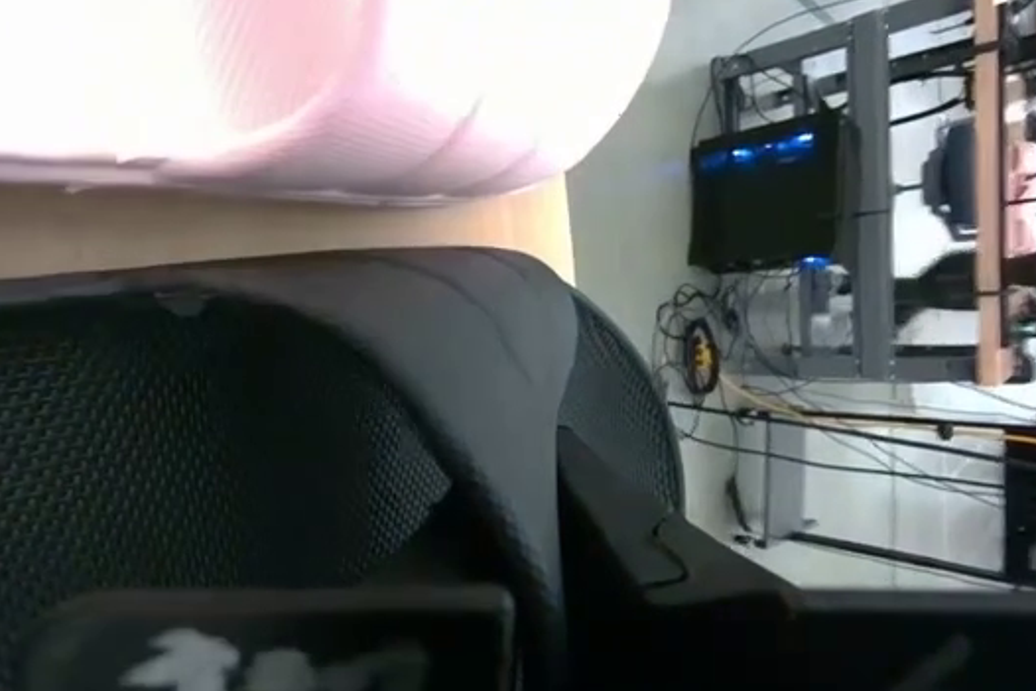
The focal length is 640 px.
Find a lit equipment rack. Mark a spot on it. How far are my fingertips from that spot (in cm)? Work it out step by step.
Where the fingertips would meet: at (527, 456), depth ≈ 10.9 cm
Lit equipment rack: at (775, 188), depth ≈ 211.4 cm
Forward = object depth − fingertip depth = 211.4 − 10.9 = 200.5 cm
Right of the fingertips ≈ 102.6 cm
Down from the fingertips ≈ -55.5 cm
Straight-line distance = √(forward² + right² + down²) = √(200.5² + 102.6² + (-55.5)²) = 232.0 cm
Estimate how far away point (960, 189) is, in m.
2.027
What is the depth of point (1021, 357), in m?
2.048
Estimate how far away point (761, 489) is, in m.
2.538
